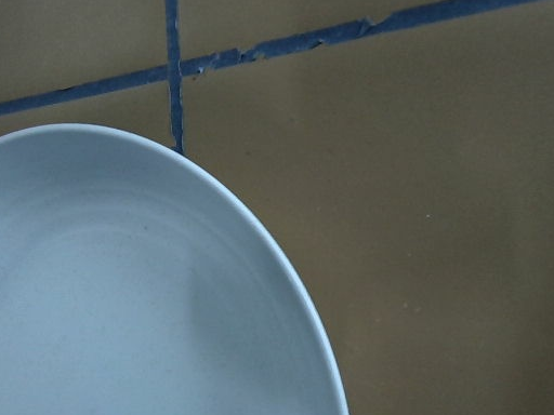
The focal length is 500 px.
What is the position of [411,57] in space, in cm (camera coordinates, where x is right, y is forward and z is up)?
(6.7, 24.5, 7.5)

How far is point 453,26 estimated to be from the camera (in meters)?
0.235

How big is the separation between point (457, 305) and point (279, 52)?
6.48 inches

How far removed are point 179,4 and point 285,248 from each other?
0.167 meters

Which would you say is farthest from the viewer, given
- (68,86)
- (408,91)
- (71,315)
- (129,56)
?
(68,86)

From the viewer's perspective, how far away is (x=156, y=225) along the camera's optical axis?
209mm

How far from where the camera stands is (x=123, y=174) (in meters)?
0.202

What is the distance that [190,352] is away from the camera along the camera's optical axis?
0.204m

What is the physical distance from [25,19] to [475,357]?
383 millimetres

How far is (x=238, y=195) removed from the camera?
0.291 meters

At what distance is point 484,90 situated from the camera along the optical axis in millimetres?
229

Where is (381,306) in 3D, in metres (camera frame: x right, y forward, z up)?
(0.053, 0.250, -0.050)

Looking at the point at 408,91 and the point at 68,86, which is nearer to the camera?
the point at 408,91

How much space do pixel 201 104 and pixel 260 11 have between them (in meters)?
0.064

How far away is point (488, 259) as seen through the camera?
0.227 m

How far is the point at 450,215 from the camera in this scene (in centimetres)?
23.6

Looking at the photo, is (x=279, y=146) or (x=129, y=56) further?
(x=129, y=56)

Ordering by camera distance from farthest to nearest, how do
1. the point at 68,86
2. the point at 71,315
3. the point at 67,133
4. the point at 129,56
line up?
the point at 68,86 > the point at 129,56 > the point at 71,315 > the point at 67,133

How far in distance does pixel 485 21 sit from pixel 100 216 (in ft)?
0.638

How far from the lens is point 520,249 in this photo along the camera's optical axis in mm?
221

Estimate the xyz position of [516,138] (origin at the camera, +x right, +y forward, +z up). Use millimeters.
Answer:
(109, 222, 31)

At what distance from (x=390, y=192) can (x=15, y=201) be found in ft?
0.557
